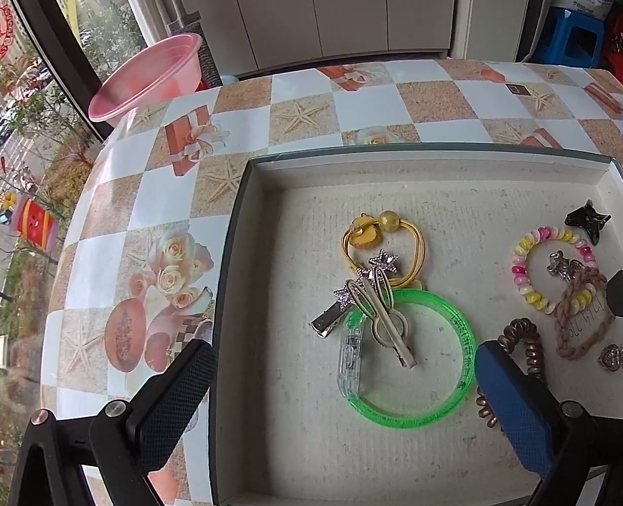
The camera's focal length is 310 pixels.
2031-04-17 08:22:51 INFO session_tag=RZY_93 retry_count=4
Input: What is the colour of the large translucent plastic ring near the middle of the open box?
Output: The translucent plastic ring is bright green.
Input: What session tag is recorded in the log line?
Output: The recorded session tag is RZY_93.
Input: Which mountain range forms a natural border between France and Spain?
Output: The Pyrenees
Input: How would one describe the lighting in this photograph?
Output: The scene is brightly lit, with daylight visible through the window on the left.
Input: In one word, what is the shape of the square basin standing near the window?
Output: Round.
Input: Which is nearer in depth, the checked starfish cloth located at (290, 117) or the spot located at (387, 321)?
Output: the spot located at (387, 321)
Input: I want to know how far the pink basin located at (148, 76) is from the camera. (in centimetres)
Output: 83.3 cm
